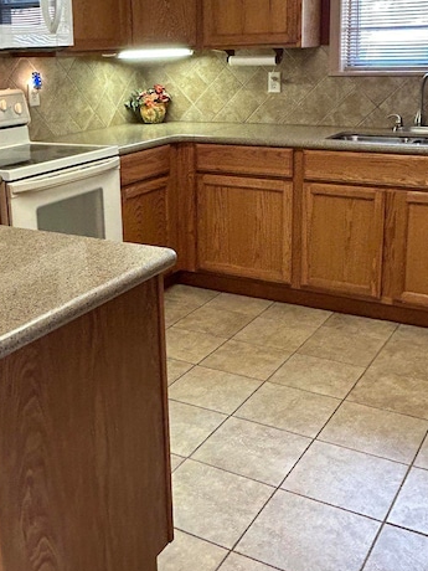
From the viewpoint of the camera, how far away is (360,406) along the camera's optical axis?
9.12 ft

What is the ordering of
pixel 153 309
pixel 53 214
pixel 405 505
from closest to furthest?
pixel 153 309, pixel 405 505, pixel 53 214

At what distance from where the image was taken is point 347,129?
149 inches

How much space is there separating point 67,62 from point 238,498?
255cm

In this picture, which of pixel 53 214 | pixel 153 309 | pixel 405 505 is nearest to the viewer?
pixel 153 309

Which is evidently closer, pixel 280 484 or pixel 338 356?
pixel 280 484

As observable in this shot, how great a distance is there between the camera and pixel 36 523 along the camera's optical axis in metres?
1.36

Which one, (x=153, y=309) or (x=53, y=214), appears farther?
(x=53, y=214)

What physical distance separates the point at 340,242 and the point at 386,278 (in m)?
0.27

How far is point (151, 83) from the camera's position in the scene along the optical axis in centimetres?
430

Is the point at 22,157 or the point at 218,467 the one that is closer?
the point at 218,467

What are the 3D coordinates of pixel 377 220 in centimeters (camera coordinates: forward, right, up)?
(337, 77, 32)

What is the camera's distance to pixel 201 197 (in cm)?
379

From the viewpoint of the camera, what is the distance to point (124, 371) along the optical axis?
1.55 metres

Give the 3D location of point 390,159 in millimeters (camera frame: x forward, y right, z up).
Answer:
(3248, 808, 586)

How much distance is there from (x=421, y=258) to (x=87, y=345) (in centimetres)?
229

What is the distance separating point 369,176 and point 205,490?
68.1 inches

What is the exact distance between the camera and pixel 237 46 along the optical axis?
12.2ft

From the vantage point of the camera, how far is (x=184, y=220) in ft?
12.6

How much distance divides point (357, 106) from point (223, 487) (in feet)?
7.72

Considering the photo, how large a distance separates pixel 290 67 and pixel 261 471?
241 centimetres

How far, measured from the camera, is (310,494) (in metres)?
2.27

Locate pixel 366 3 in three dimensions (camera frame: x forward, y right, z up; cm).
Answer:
(368, 82, 152)
